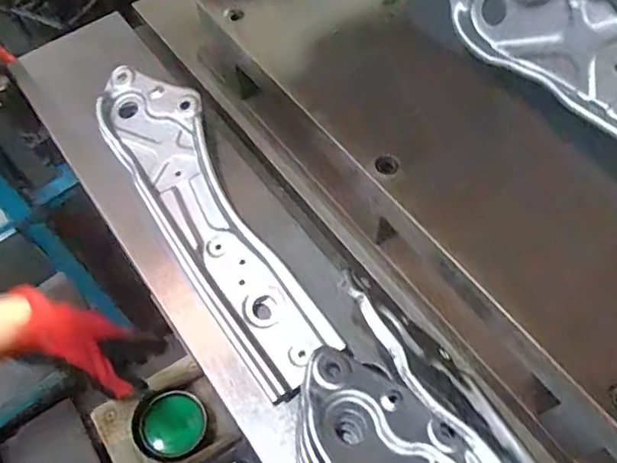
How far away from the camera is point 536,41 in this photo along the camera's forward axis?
44.1cm

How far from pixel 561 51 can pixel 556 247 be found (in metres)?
0.249

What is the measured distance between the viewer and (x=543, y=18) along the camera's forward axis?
0.430 meters

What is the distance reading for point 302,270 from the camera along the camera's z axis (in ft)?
1.888

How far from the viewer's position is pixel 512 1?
445mm

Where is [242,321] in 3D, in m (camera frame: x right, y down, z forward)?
(-0.064, 0.087, 0.524)

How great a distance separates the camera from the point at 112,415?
0.620 m

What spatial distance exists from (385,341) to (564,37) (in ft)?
0.902

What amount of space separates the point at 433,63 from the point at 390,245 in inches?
7.75

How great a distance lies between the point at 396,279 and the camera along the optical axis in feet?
1.782

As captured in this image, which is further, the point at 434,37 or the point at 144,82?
the point at 144,82

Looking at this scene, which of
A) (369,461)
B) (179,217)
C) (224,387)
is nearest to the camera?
(369,461)

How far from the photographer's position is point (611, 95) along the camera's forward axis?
1.336 ft

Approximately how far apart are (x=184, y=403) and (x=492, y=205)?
0.416 m

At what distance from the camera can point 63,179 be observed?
0.929 meters

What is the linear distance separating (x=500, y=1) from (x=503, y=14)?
0.034 ft

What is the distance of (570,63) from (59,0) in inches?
99.40

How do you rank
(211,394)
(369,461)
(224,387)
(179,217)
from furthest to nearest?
(211,394) → (179,217) → (224,387) → (369,461)

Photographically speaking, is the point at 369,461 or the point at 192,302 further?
the point at 192,302

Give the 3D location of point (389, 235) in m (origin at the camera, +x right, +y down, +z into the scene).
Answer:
(0.080, 0.004, 0.537)

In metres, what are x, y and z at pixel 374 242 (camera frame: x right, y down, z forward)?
(0.066, 0.011, 0.544)

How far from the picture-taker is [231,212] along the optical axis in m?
0.580
